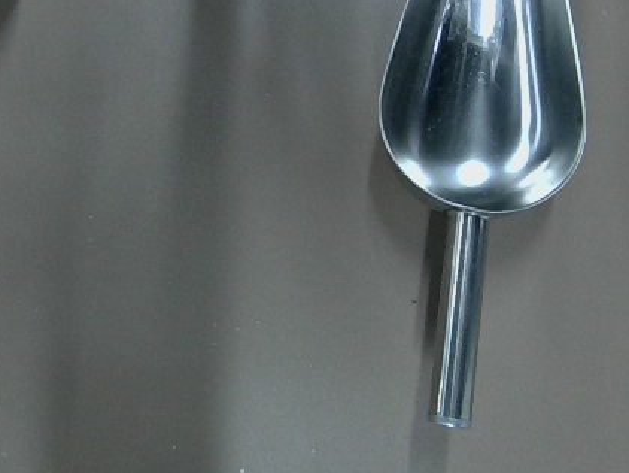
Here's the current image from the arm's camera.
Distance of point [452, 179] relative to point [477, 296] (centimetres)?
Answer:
I get 5.7 centimetres.
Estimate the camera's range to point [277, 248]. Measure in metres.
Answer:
Somewhere near 0.353 metres.
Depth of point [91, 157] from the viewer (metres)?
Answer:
That's 0.351 metres.
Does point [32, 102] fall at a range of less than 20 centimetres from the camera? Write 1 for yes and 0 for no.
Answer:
0
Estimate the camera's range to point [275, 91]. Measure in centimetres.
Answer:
About 35.5 centimetres.
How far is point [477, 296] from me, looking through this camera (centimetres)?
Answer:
Around 31.1 centimetres.
